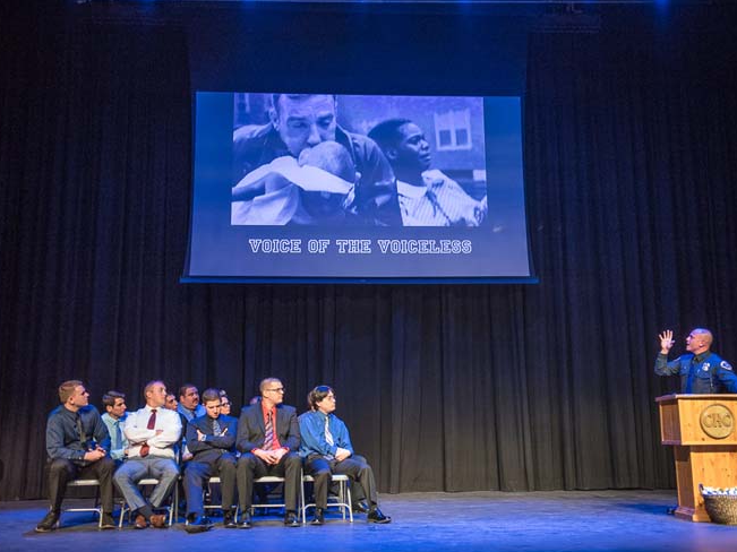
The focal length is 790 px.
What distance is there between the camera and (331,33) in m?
8.47

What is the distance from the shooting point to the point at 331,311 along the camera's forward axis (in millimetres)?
8360

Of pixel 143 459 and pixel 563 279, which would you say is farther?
pixel 563 279

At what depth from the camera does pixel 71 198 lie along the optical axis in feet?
27.4

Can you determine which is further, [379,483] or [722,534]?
[379,483]

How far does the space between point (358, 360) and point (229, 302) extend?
1.48 meters

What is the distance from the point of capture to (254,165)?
26.1ft

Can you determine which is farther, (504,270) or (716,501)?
(504,270)

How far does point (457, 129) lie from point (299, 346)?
2793mm

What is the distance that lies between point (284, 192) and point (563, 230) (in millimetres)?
3086

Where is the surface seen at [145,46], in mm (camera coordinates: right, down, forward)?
(-2437, -2506, 8703)

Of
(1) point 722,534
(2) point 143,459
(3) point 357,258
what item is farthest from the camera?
(3) point 357,258

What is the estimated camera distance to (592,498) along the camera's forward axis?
7.38 m

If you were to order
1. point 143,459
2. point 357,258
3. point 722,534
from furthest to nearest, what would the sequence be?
point 357,258, point 143,459, point 722,534

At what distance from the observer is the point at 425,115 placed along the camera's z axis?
26.8 ft

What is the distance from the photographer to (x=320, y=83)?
830 cm

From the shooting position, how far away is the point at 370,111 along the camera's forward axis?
816cm

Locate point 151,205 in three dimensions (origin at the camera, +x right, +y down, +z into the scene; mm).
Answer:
(-2292, -746, 8395)

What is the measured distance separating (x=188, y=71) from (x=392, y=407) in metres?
4.25

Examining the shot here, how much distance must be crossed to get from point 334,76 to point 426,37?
3.63 feet

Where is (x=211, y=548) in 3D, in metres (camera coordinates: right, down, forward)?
(-0.95, 1.65, 4.81)

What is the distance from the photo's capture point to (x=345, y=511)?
6.50 meters

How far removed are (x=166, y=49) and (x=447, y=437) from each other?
516 centimetres
